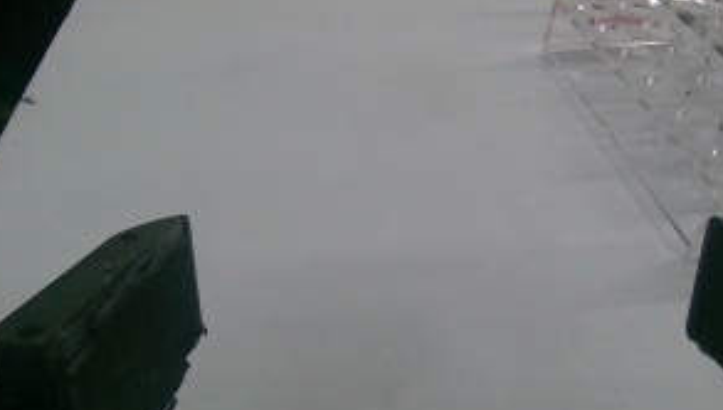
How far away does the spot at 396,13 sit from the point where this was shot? 33.9 cm
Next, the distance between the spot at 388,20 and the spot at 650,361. 24.5 cm
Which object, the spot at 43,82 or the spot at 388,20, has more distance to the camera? the spot at 388,20
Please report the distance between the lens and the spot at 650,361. 16.5 cm
